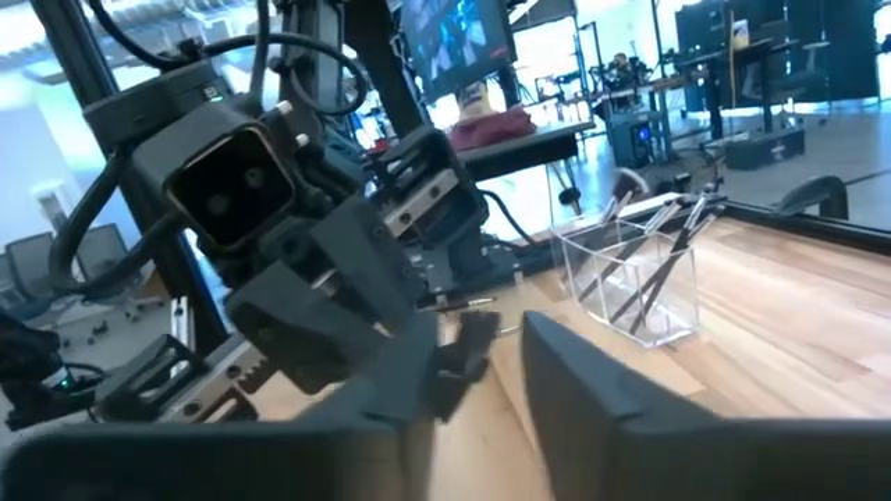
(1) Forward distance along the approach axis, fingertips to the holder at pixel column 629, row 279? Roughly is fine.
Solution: Approx. 0.26 meters
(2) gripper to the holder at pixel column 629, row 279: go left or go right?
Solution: Right
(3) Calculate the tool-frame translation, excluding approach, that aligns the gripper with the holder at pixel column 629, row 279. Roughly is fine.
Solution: Right 0.15 meters and down 0.10 meters
